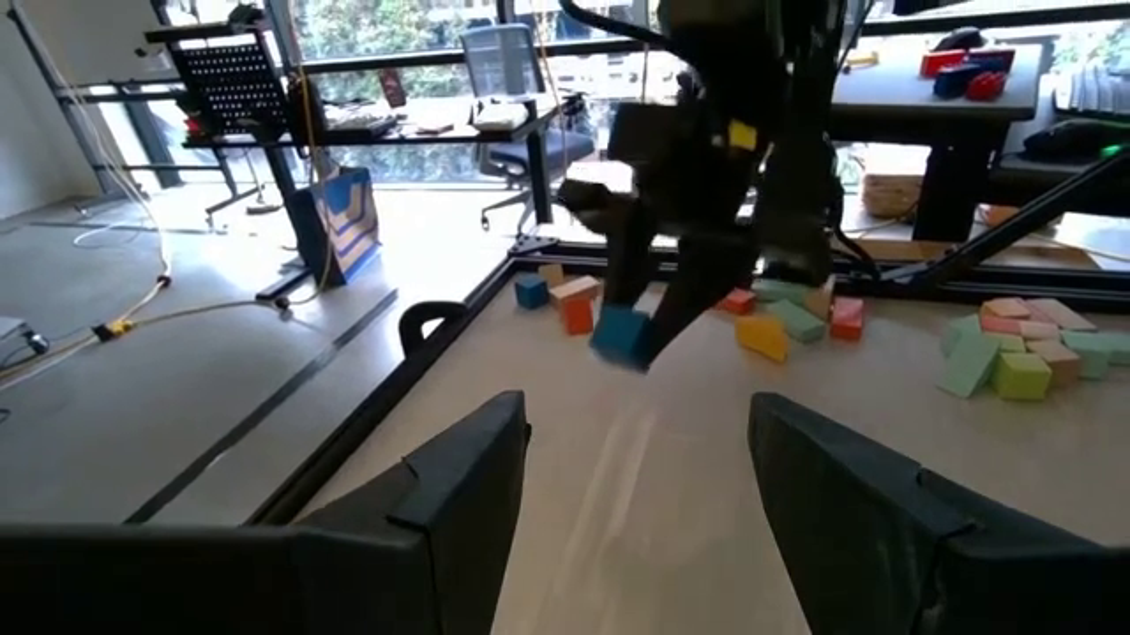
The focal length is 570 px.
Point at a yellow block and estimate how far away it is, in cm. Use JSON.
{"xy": [760, 328], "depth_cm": 58.6}
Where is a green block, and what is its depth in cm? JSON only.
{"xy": [1021, 376], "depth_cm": 47.7}
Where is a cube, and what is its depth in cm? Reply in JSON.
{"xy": [1088, 344], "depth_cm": 50.5}
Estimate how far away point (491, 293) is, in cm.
73.7
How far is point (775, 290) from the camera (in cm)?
66.1
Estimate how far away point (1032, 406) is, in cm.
48.2
